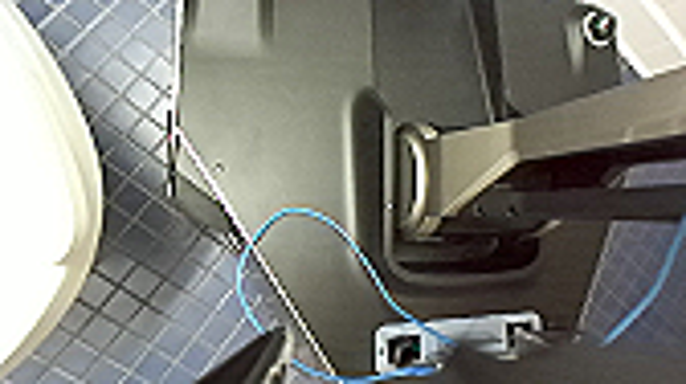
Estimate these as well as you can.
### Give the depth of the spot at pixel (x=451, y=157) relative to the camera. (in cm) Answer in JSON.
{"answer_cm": 32.0}

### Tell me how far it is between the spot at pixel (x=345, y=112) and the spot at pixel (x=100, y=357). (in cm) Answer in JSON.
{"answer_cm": 58.5}

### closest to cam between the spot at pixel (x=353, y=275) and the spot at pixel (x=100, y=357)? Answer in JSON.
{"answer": "spot at pixel (x=353, y=275)"}

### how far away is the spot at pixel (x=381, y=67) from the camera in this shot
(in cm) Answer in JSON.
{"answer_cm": 49.1}

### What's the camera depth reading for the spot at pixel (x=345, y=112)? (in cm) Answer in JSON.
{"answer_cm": 42.3}

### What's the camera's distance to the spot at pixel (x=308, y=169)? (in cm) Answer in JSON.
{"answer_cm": 40.3}

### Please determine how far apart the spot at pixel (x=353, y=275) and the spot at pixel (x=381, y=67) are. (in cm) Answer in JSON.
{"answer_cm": 28.0}

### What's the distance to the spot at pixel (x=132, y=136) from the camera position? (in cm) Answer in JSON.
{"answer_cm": 64.1}

